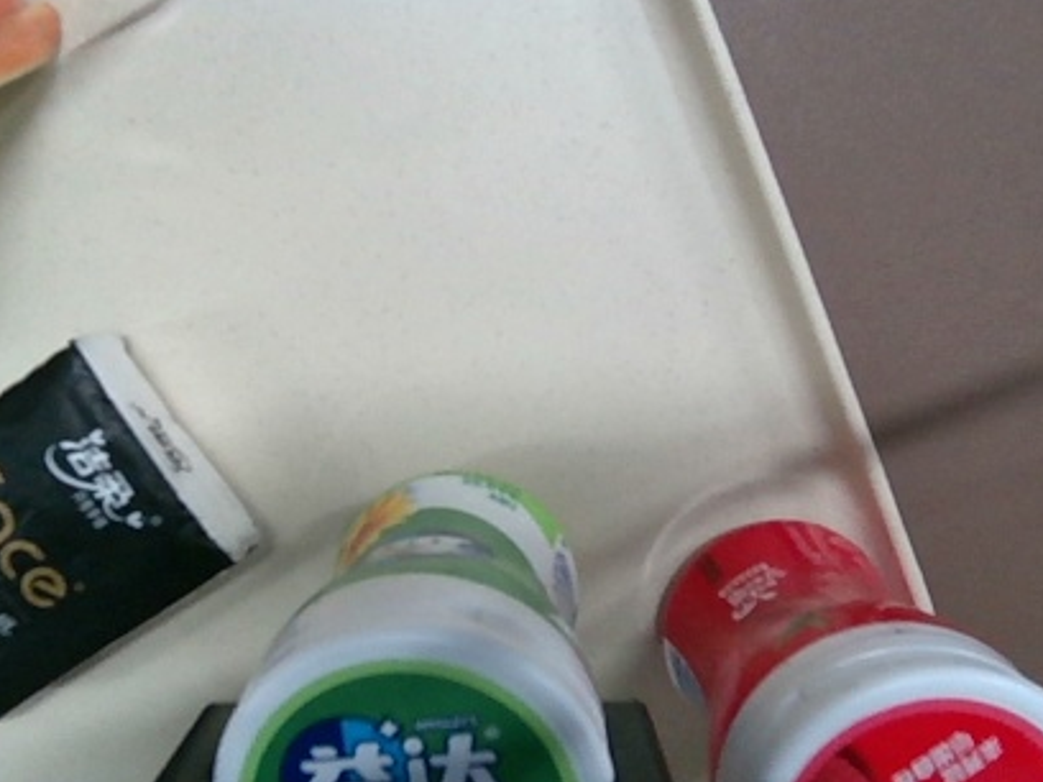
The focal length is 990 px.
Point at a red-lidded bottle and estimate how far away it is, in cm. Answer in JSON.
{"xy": [893, 747], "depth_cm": 13.9}
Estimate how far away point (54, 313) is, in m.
0.213
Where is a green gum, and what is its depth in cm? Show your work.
Pixel: (420, 770)
Edges: (214, 777), (598, 701)
Span in the image = sqrt((598 - 214)^2 + (777 - 701)^2) = 391 px
Physical span: about 5.0 cm
Distance from the camera = focal length * physical span / span in the image = 990 * 5.0 / 391 = 12.7 cm
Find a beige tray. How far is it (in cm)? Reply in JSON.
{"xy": [435, 223], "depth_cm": 21.0}
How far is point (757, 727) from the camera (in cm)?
14.9
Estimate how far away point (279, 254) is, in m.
0.211
